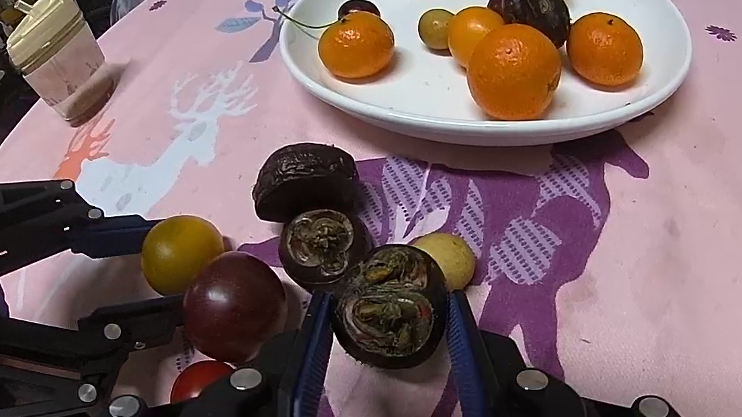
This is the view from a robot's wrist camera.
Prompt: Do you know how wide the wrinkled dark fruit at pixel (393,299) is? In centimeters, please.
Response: 3 centimeters

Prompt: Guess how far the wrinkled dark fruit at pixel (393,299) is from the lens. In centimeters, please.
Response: 11 centimeters

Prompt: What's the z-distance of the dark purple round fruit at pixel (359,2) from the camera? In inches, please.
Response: 10 inches

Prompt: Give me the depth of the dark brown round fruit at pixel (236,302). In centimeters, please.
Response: 13 centimeters

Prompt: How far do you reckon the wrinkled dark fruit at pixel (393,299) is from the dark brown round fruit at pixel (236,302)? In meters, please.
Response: 0.06 meters

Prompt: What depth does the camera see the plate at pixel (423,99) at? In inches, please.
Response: 8 inches

